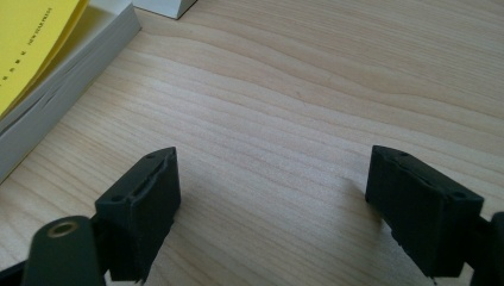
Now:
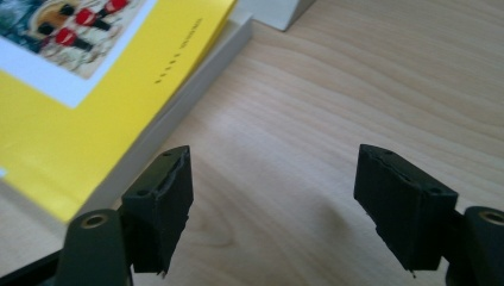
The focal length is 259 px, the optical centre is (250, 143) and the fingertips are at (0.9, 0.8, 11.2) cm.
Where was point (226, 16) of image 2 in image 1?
[84, 1]
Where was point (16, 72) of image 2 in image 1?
out of view
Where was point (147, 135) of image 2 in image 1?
out of view
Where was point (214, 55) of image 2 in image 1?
[81, 49]
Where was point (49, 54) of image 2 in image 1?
out of view
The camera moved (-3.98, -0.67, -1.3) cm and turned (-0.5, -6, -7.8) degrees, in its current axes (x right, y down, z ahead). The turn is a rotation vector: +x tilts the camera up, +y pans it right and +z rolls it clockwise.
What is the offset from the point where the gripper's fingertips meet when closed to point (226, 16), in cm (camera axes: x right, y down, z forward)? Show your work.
In image 1: (84, 1)
Lens distortion: small
Corrected for the turn = (84, 1) rotated by (0.5, 6, 7.8) degrees = (139, -13)
Parallax in x = 139 - 226 = -87 px
Pixels from centre = 139 - 250 = -111 px
Depth = (focal length * move right - pixels from centre * move ahead) / parallax = (259 * (-3.98) - (-111) * (-1.3)) / (-87) = (-1030.82 - 144.3) / (-87) = -1175.12 / (-87) = 13.5 cm
Right of the camera = (x - centre x) * depth / focal length = (226 - 250) * 13.5 / 259 = -1.3 cm
Down from the camera = (y - centre y) * depth / focal length = (16 - 143) * 13.5 / 259 = -6.6 cm
From the fingertips = (right, down, depth) - fingertips = (-1.3, -6.6, 13.5) - (0.9, 0.8, 11.2) = (-2.2, -7.4, 2.3) cm
Is that point where the fingertips would close? no
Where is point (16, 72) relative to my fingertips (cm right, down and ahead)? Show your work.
In image 1: out of view, so can't triangulate
Depth: about 13.4 cm
Right of the camera: about -12.3 cm
Down from the camera: about -3.7 cm
From the fingertips = (right, down, depth) - fingertips = (-12.3, -3.7, 13.4) - (0.9, 0.8, 11.2) = (-13.2, -4.5, 2.2) cm
Is that point where the fingertips would close? no
